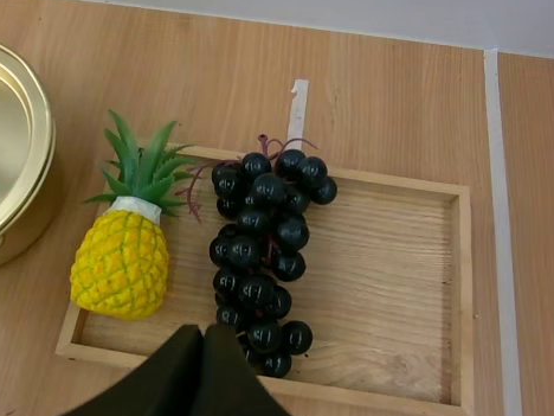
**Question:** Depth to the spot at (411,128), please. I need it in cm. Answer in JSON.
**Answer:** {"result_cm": 38.3}

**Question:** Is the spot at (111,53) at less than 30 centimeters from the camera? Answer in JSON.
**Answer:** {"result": false}

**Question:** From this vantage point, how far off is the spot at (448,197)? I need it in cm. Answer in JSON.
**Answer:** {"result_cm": 34.1}

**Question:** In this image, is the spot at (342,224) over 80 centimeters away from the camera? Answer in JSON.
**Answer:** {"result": false}

